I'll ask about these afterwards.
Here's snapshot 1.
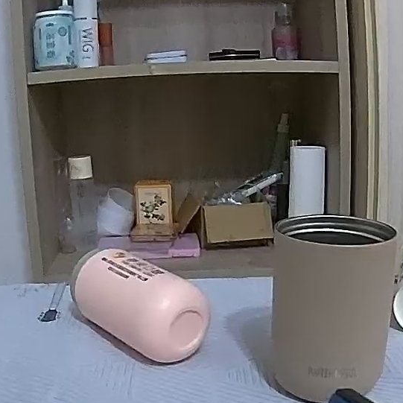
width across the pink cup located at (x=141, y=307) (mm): 60
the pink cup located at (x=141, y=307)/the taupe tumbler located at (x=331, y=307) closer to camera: taupe tumbler
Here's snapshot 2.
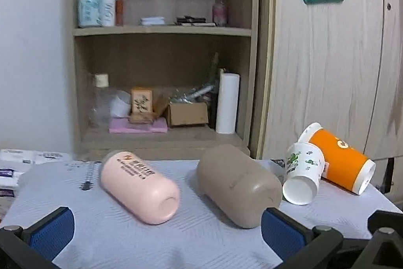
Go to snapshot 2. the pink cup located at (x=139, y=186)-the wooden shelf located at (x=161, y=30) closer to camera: pink cup
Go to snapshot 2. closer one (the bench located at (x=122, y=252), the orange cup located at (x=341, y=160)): bench
